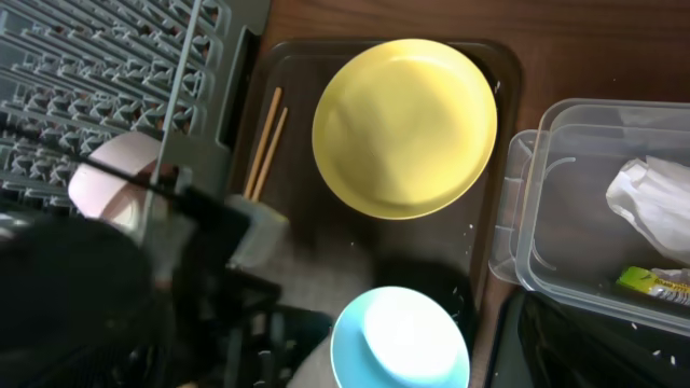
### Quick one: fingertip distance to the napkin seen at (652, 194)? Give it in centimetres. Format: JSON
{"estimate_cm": 30.3}

